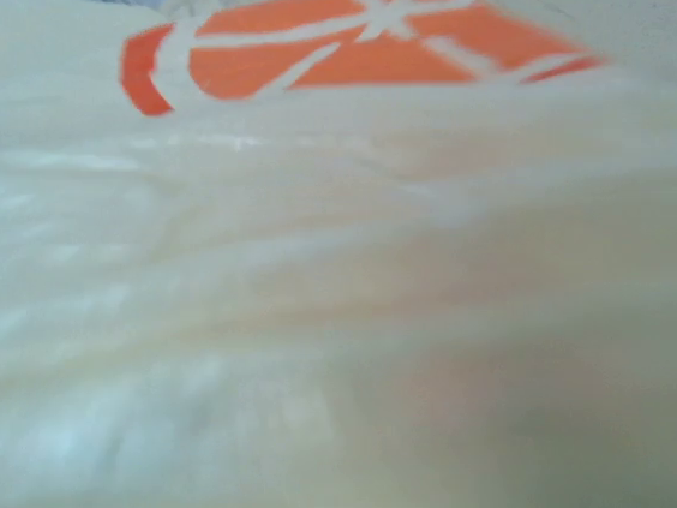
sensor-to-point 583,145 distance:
312 millimetres
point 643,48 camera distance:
241 millimetres
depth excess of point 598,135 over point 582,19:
58 millimetres
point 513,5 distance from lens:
278 millimetres
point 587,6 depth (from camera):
259 millimetres
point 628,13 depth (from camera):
249 millimetres
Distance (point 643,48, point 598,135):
82 millimetres
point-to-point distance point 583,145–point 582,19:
85 millimetres
